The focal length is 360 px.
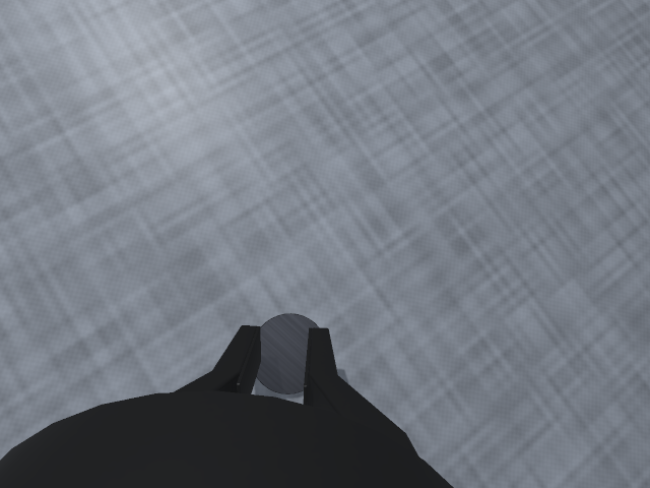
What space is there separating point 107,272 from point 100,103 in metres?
0.059

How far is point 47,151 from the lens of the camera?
11.8 cm

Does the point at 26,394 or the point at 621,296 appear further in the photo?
the point at 621,296

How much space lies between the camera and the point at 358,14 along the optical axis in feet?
0.473

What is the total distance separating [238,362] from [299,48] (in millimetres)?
116

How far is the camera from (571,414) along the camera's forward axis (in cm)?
12.3

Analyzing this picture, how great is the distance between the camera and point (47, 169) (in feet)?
0.385

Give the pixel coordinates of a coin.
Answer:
(284,353)

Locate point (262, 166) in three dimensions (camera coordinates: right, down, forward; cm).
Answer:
(-2.2, -2.7, 12.7)

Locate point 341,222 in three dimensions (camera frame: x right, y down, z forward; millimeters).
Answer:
(6, -8, 126)

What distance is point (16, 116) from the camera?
0.119 meters

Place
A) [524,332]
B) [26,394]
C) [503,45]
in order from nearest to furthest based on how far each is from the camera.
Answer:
[26,394]
[524,332]
[503,45]

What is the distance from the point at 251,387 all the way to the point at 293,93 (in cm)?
10.2

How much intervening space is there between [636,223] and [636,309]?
34 mm

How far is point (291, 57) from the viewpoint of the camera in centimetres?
13.7

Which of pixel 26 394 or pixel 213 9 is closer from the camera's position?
pixel 26 394

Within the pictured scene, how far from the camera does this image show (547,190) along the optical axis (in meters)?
0.139

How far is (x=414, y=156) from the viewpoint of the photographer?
5.31 inches
